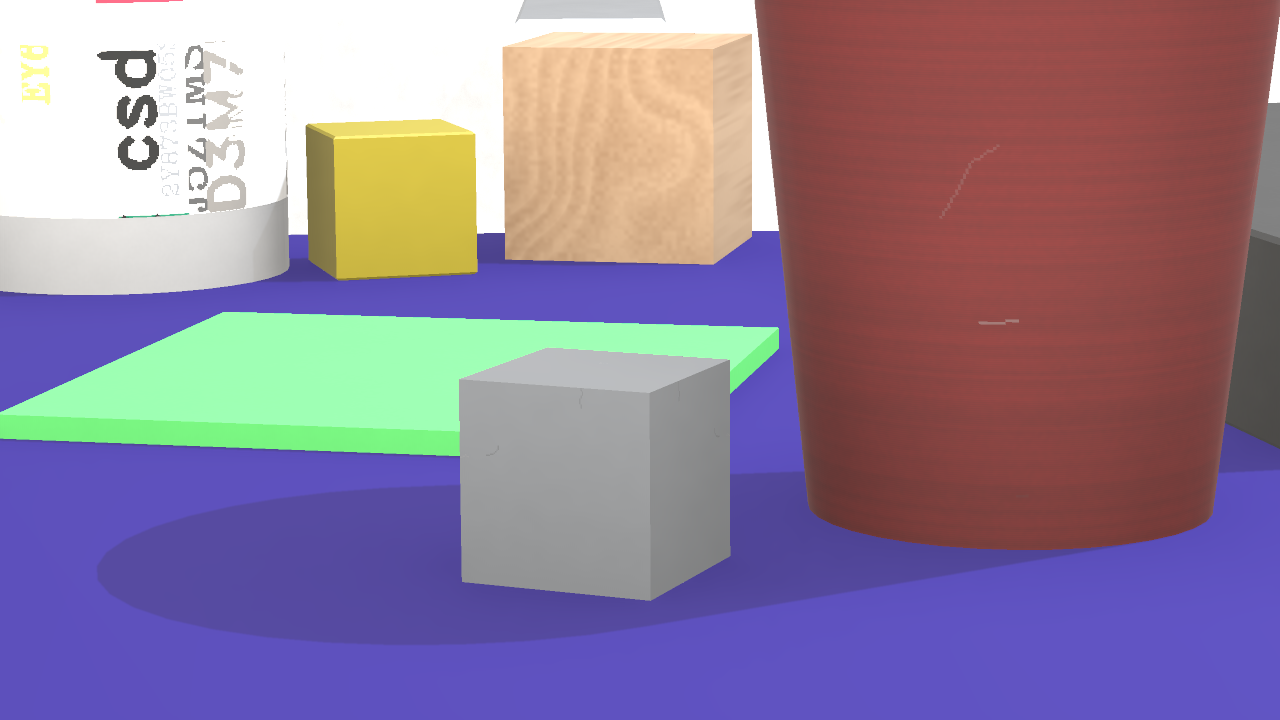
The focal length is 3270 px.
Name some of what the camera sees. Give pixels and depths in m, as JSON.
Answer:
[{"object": "cube", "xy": [627, 147], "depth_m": 0.672}]

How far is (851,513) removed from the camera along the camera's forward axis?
426mm

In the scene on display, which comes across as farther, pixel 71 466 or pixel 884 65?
pixel 71 466

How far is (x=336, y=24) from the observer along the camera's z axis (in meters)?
3.610

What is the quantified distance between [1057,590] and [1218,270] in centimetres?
5.1

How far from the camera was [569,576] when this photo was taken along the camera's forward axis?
0.394 meters

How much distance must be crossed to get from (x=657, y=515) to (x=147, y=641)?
62 mm

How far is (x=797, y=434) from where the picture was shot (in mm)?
492

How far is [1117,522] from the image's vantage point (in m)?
0.417

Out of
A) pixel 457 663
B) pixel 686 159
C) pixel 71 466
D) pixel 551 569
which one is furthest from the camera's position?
pixel 686 159

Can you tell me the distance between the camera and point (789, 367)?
550 millimetres

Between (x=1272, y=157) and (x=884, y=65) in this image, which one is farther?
(x=1272, y=157)

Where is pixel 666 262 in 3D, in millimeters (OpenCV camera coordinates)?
(5, -20, 674)

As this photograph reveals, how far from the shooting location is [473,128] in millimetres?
3513

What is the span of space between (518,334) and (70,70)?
0.122 m

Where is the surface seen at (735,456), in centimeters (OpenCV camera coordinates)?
(1.4, 1.4, 47.6)

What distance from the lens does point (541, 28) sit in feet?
8.956

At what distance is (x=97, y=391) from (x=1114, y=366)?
0.577ft
